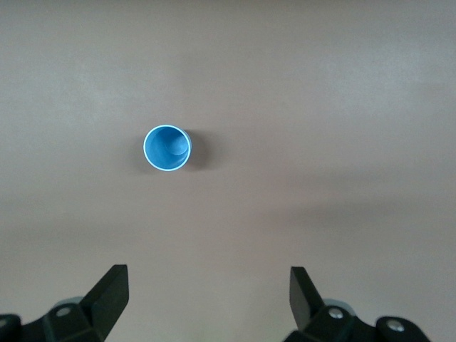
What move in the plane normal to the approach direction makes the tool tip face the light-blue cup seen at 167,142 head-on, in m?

left: 0.113, up: 0.073

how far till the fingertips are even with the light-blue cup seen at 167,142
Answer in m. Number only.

0.411

